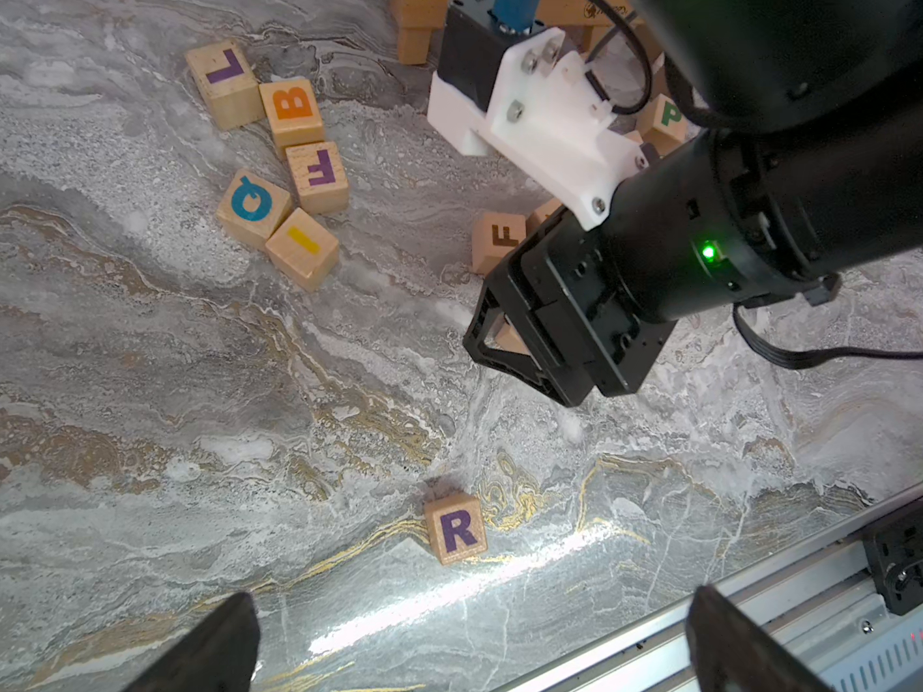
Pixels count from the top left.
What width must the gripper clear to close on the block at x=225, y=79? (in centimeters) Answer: 3.1 cm
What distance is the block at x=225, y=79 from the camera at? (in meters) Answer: 0.251 m
